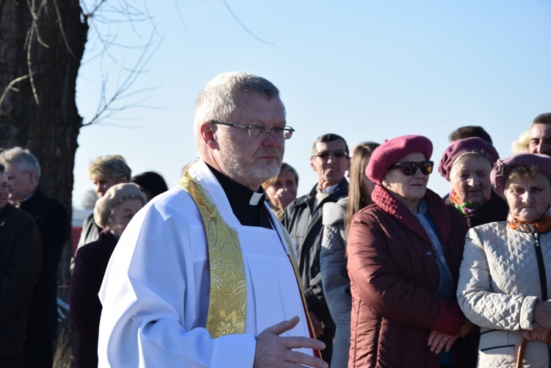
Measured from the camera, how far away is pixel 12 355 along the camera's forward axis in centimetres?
605

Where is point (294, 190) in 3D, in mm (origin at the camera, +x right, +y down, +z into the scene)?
(186, 66, 8062)

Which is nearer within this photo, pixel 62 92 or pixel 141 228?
pixel 141 228

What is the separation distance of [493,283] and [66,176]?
6.00m

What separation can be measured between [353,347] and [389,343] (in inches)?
11.1

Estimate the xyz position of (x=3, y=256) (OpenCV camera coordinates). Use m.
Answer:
(-2.05, 0.55, 6.11)

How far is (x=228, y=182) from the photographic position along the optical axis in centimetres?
325

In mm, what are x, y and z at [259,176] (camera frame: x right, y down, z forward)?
(-62, -29, 3195)

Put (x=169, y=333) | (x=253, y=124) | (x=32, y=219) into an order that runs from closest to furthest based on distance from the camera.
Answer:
(x=169, y=333), (x=253, y=124), (x=32, y=219)

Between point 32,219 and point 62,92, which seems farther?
point 62,92

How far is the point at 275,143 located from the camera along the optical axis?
10.4ft

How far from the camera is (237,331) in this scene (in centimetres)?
292

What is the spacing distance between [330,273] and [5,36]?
5.38 meters

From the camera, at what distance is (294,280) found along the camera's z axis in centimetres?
328

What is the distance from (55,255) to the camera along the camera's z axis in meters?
6.80

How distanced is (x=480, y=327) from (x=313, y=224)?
190 centimetres

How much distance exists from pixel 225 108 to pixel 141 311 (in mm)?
889

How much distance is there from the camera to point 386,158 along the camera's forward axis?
4.93 metres

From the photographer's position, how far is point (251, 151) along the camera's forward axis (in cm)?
314

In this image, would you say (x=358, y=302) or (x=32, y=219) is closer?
(x=358, y=302)

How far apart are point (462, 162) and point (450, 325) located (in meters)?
1.30

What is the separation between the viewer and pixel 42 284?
21.8 ft

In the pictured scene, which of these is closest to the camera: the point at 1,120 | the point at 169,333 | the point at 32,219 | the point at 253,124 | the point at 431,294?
the point at 169,333
